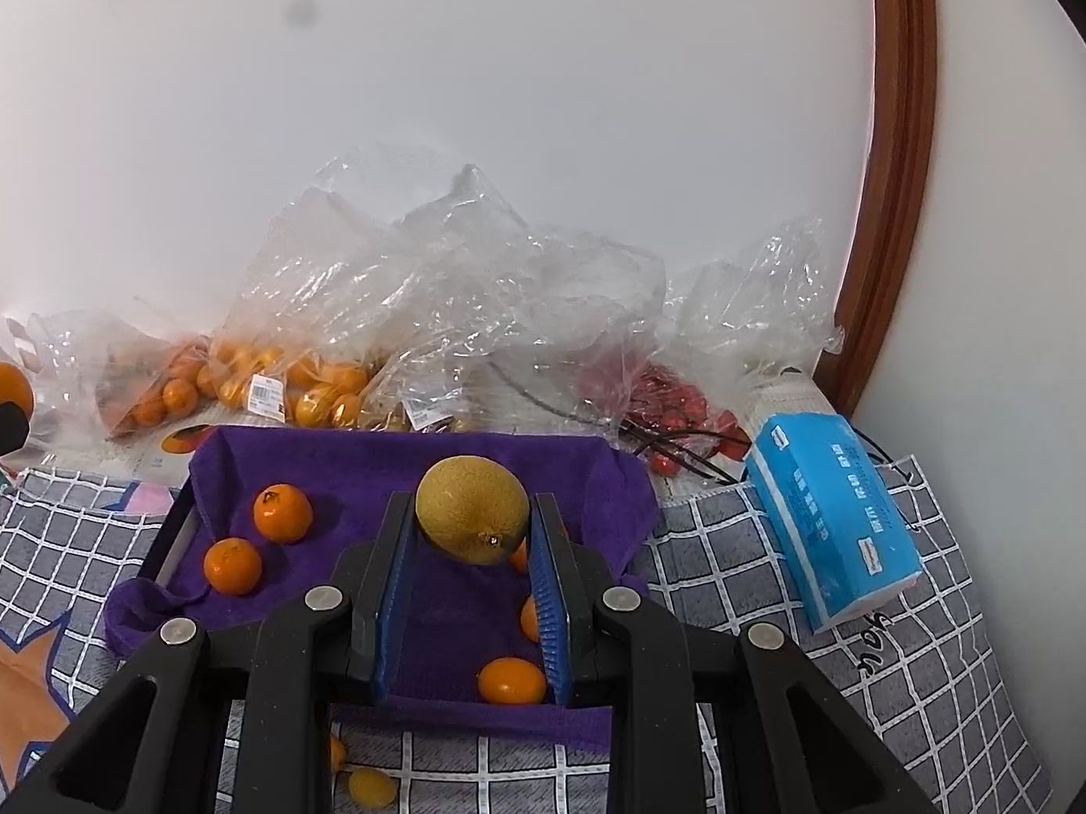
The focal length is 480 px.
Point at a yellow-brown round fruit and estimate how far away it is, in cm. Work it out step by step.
Pixel: (473, 510)
Edges: (415, 495), (528, 523)
Size in pixels = √((528 − 415)² + (523 − 495)²) = 116 px
Physical size ≈ 2.7 cm
Depth = focal length × physical size / size in pixels = 480 × 2.7 / 116 = 11.2 cm
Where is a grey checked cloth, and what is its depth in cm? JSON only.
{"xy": [762, 557], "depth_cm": 27.6}
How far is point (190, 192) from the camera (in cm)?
41.0
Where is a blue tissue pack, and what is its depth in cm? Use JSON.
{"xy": [837, 518], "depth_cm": 23.6}
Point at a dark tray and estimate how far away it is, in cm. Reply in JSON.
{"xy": [170, 546], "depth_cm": 29.7}
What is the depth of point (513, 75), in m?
0.352
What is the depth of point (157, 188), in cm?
40.4
